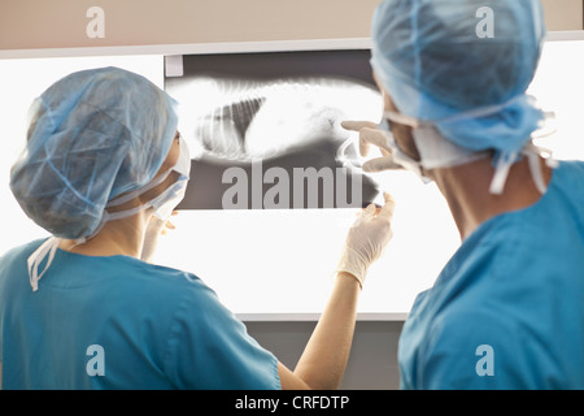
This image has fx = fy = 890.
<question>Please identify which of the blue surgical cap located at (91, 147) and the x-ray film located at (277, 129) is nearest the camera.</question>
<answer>the blue surgical cap</answer>
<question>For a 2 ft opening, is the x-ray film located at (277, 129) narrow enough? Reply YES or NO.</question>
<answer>YES</answer>
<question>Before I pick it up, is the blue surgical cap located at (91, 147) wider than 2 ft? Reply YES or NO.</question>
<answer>NO</answer>
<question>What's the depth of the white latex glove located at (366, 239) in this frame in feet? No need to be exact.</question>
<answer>5 ft</answer>
